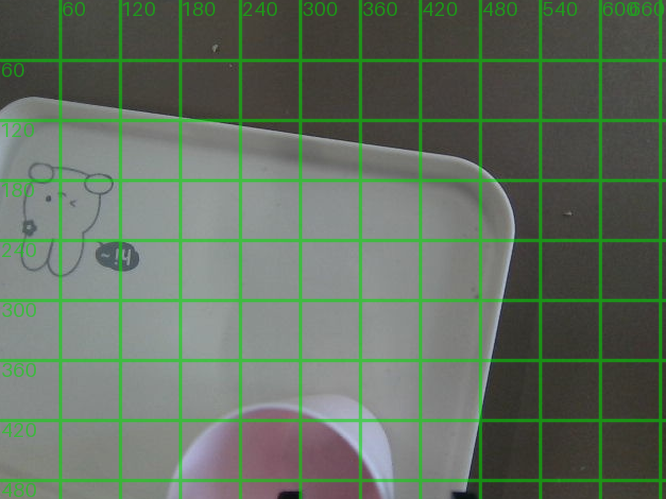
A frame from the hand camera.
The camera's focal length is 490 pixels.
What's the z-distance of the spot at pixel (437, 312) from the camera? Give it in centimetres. Close to 23.1 cm.
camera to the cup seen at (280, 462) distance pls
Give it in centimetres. I'd say 23.4 cm.
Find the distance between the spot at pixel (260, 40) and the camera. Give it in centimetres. Maybe 27.2 cm.
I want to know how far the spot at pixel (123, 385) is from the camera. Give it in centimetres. Depth: 26.3 cm.
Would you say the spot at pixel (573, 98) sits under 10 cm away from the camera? No
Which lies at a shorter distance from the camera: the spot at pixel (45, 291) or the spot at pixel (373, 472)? Closer: the spot at pixel (373, 472)
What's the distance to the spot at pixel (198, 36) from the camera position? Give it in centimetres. 28.1 cm or so.
